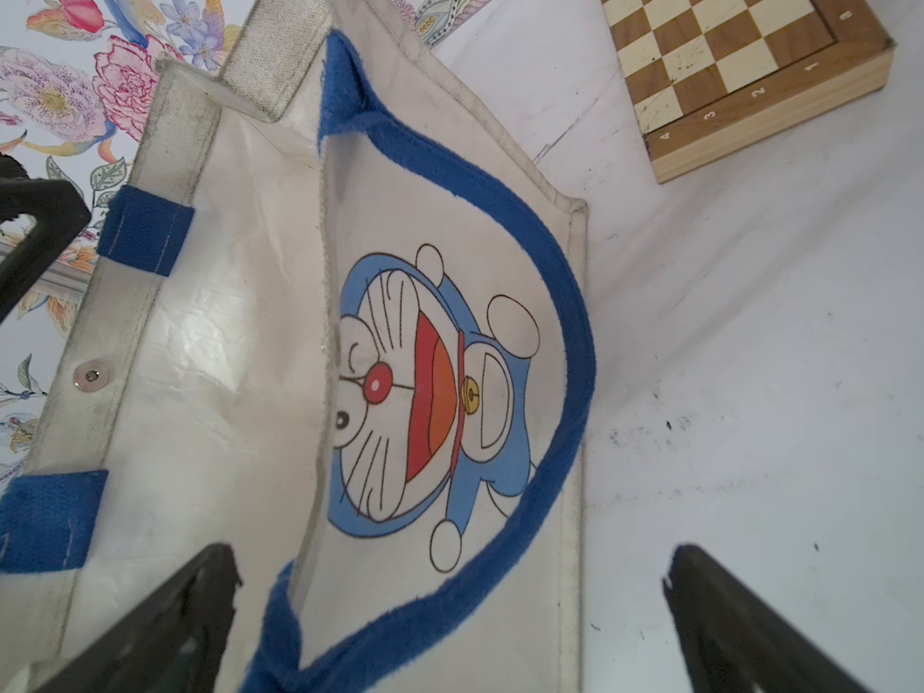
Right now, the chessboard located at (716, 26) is 34.4 cm from the gripper tips.
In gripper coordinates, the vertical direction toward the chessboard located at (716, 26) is up.
